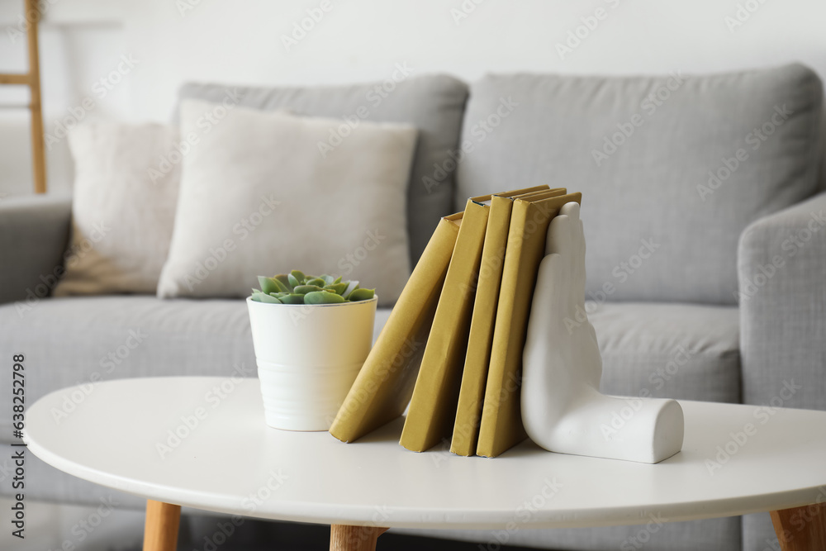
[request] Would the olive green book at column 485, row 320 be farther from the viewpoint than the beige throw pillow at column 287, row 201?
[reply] no
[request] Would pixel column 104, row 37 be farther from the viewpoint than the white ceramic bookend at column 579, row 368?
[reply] yes
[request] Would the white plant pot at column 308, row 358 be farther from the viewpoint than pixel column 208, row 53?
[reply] no
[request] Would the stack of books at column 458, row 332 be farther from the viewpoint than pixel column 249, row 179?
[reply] no
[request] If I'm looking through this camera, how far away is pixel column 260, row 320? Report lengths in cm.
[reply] roughly 105.2cm
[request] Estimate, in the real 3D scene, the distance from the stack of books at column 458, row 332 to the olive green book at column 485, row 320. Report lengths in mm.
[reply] roughly 26mm
